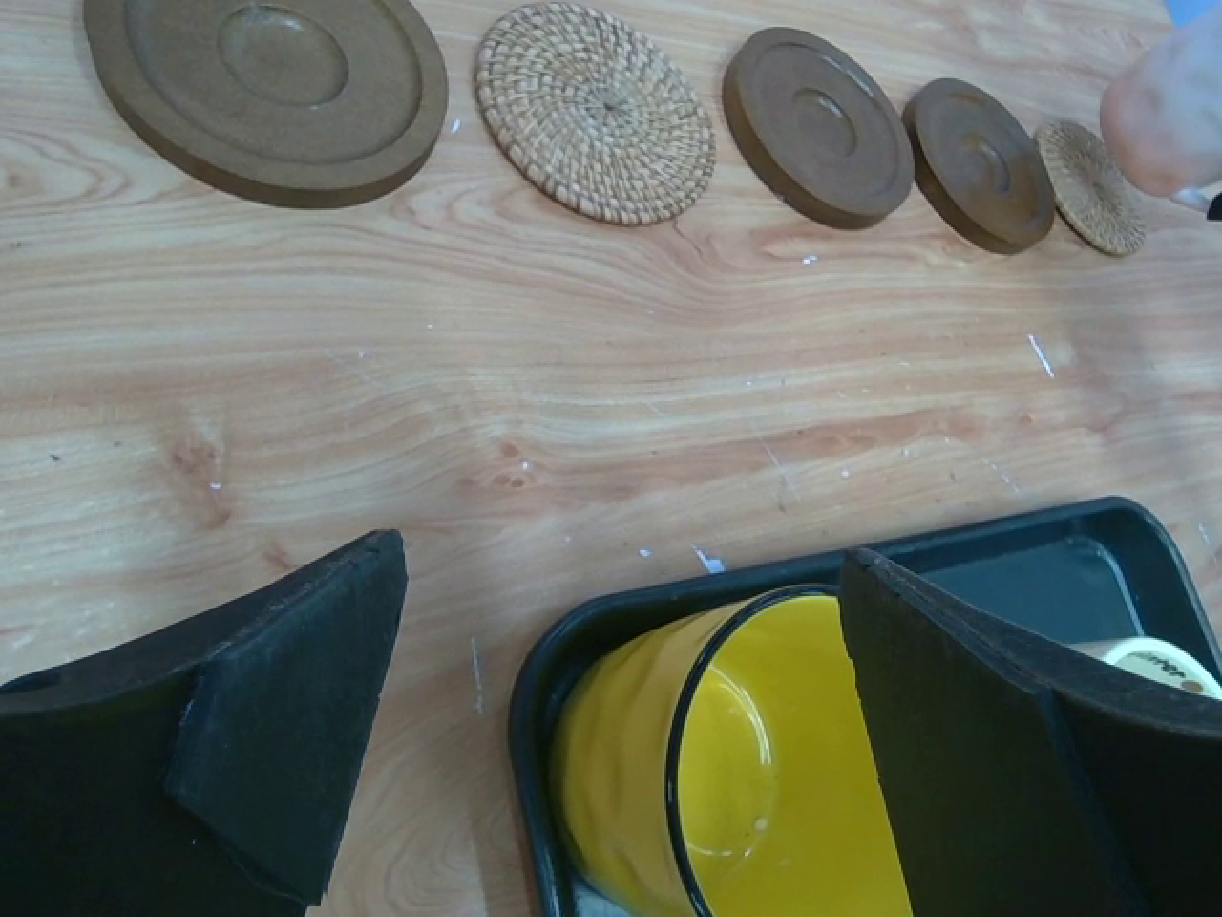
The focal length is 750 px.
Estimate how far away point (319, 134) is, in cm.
24.5
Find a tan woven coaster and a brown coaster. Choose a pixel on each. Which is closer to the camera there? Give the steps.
Tan woven coaster: pixel (1096, 205), depth ~ 46.9 cm
Brown coaster: pixel (294, 104), depth ~ 24.5 cm
Comparison: 24.5 < 46.9
Closer to the camera: brown coaster
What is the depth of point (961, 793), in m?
0.094
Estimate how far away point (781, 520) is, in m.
0.290
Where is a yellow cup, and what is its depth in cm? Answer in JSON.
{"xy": [718, 791], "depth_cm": 23.5}
